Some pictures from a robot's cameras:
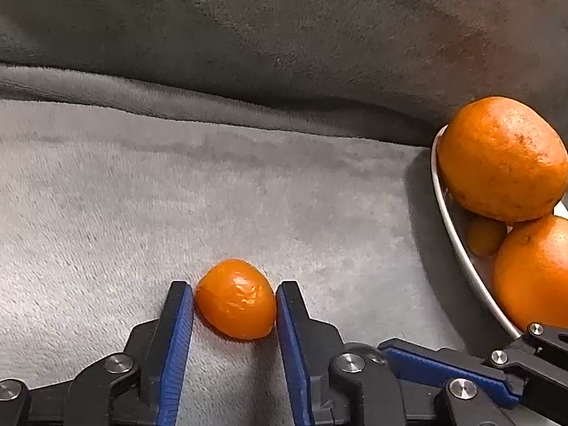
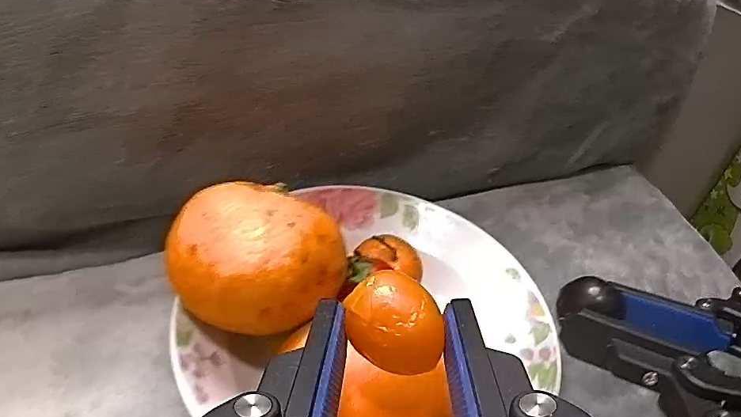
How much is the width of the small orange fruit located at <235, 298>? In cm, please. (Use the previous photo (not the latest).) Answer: 3.0
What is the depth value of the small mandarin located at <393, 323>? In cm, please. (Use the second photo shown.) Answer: 11.4
